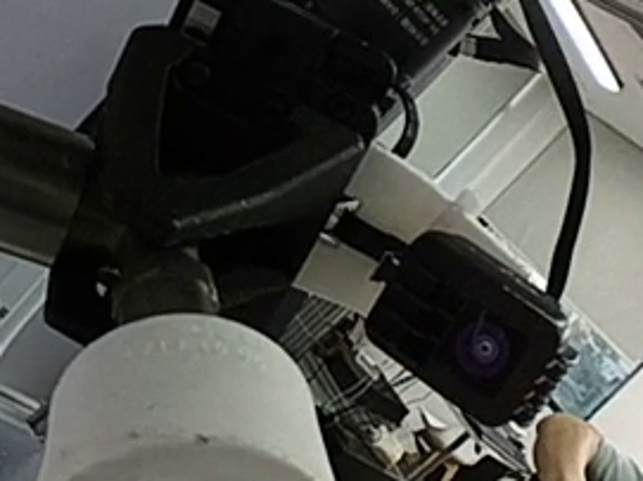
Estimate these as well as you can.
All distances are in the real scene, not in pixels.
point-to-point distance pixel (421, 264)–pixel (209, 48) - 3.1 inches
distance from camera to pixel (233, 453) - 3.3 inches
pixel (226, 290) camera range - 7.6 inches
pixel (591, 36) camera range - 183.1 inches
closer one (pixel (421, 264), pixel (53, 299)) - Pixel (53, 299)
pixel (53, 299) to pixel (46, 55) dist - 21.5 inches
